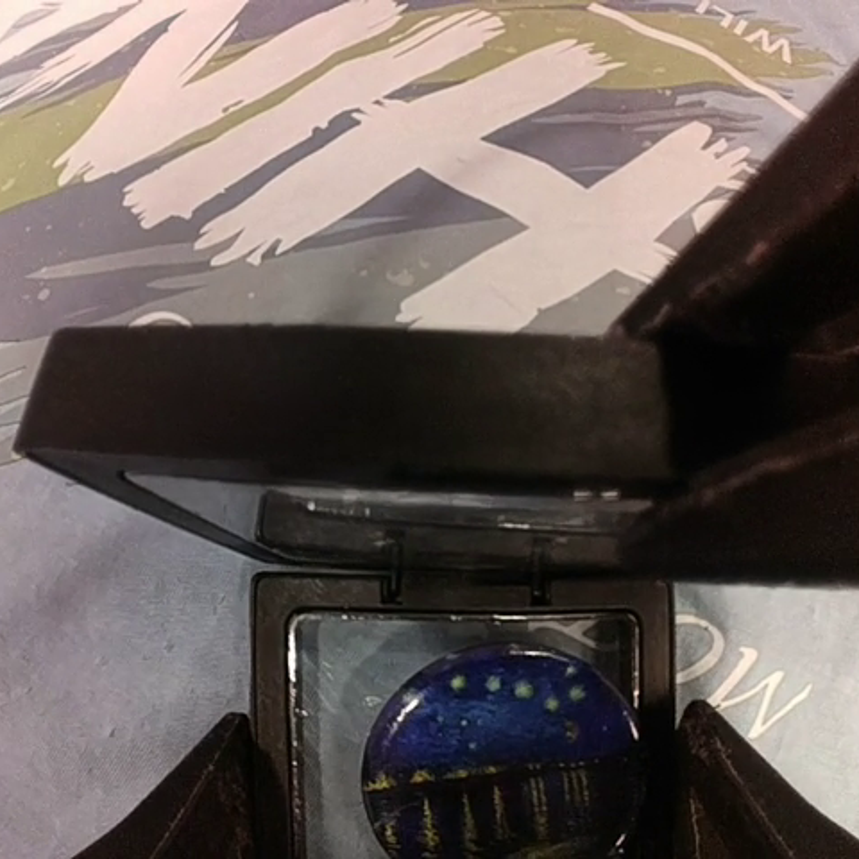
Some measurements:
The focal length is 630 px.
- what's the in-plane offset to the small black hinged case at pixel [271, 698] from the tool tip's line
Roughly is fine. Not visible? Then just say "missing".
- You'd go 1 in left and 0 in up.
